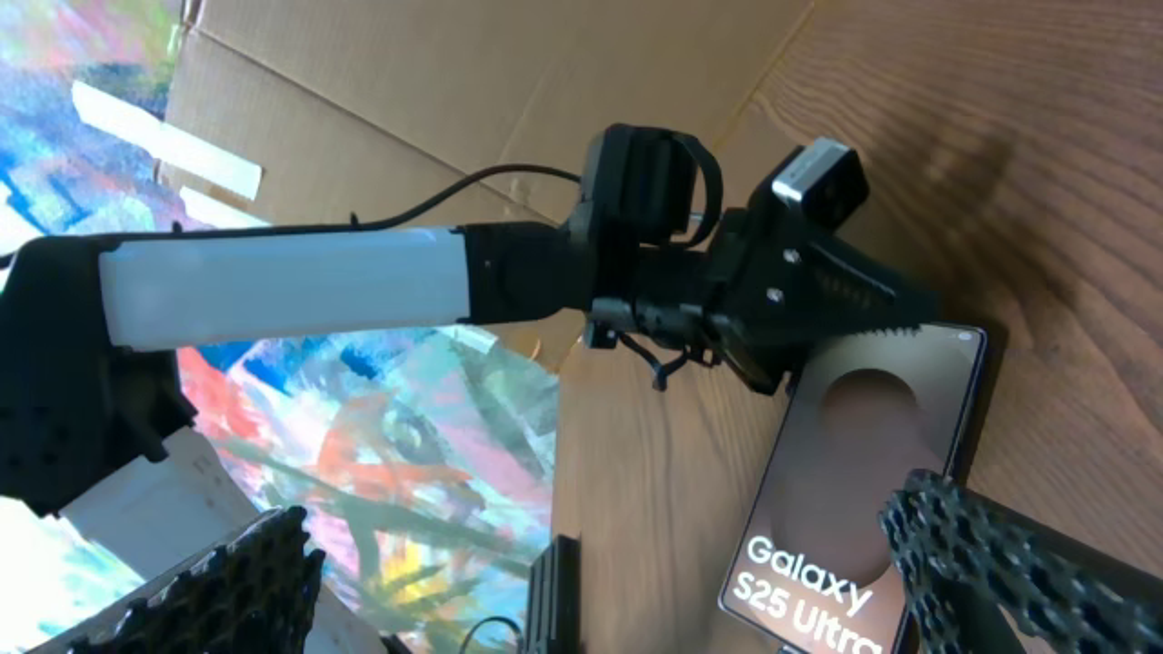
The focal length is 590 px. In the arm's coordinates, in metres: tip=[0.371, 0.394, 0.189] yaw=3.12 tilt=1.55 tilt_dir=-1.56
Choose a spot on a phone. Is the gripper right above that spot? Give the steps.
Phone: at (885, 389)
Spot straight below the gripper: below the picture
Gap right in the picture ≈ 0.012 m
Gap up in the picture ≈ 0.172 m
Picture right, in the arm's axes = (cos(yaw), sin(yaw)) = (cos(3.12), sin(3.12)) = (-1.000, 0.022)
Picture up, in the arm's axes = (-sin(yaw), cos(yaw)) = (-0.022, -1.000)
Move = gap right * picture right + gap up * picture up = 0.012 * (-1.000, 0.022) + 0.172 * (-0.022, -1.000) = (-0.016, -0.172) m
New position = tip + move = (0.371, 0.394) + (-0.016, -0.172) = (0.355, 0.222) m
Length of the move = sqrt((-0.016)^2 + (-0.172)^2) = 0.173 m
Lined up (within 0.02 m)? 0.173 >= 0.02, so no
